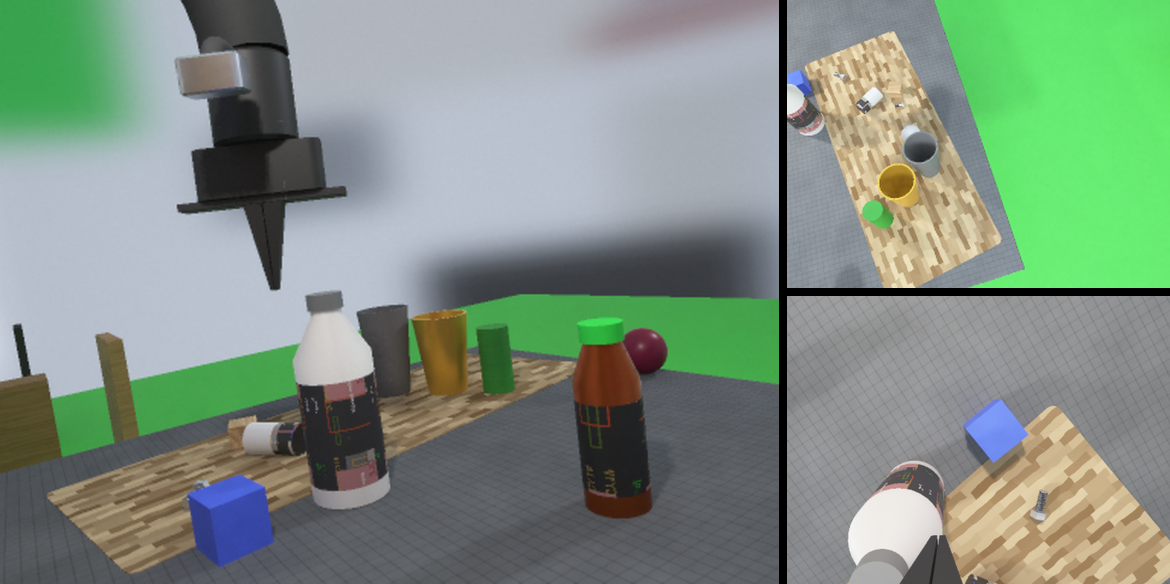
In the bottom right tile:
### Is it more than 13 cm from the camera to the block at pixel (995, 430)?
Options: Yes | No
Yes

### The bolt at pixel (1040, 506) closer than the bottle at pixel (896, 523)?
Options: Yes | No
No

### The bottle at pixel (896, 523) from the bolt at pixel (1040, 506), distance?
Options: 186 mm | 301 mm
186 mm

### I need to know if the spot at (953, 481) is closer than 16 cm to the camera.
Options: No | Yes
No

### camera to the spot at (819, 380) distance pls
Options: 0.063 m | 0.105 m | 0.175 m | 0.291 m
0.291 m

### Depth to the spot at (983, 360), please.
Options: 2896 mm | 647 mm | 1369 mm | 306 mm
306 mm

